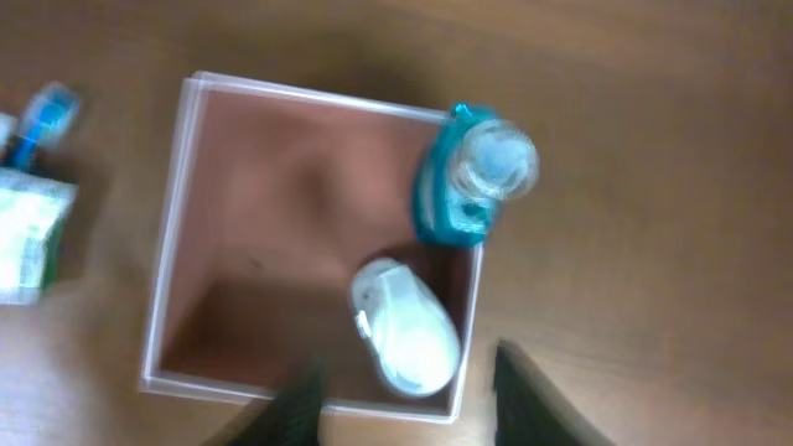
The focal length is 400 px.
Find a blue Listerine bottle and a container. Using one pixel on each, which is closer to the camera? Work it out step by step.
Blue Listerine bottle: pixel (480, 165), depth: about 16.8 cm
Container: pixel (295, 159), depth: about 33.8 cm
Depths: 16.8 < 33.8
Closer: blue Listerine bottle
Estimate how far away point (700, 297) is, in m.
0.357
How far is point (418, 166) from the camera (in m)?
0.341
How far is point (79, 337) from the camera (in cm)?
32.5
